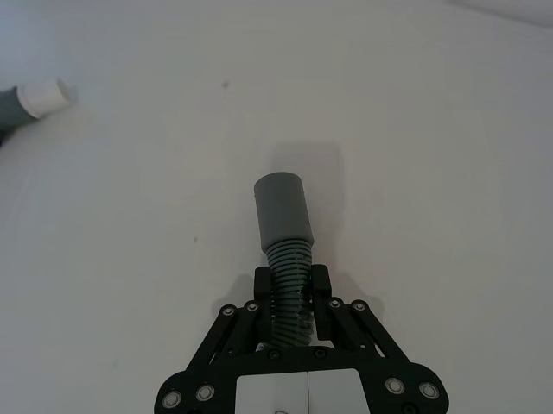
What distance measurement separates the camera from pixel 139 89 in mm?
257

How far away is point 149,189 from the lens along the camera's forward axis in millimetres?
229

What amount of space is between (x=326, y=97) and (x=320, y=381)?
0.189 m

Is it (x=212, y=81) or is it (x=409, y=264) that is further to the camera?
(x=212, y=81)

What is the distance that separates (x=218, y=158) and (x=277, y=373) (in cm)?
15.5

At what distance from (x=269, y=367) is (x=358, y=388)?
0.095 feet

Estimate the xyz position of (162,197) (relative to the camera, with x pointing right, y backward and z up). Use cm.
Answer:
(-7.7, -22.6, 0.6)

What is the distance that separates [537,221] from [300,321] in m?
0.155

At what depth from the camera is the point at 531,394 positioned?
0.554 feet

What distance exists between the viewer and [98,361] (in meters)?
0.192

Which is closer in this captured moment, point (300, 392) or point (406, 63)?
point (300, 392)

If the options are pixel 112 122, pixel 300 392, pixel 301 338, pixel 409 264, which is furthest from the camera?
pixel 112 122

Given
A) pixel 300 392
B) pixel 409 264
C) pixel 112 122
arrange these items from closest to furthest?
pixel 300 392
pixel 409 264
pixel 112 122

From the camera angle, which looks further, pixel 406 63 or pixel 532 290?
pixel 406 63

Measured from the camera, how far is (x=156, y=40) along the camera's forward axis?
0.274 metres

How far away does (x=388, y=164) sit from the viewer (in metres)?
0.219

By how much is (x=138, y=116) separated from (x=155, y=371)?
174mm

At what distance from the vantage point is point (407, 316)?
18.7 centimetres

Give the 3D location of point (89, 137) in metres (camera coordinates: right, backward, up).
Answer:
(-0.138, -0.246, 0.051)

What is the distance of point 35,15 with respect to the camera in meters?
0.299

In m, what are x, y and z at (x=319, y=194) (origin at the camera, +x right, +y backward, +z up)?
(0.026, -0.216, 0.008)

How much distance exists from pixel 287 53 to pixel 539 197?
0.636 ft

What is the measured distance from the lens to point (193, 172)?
0.230m
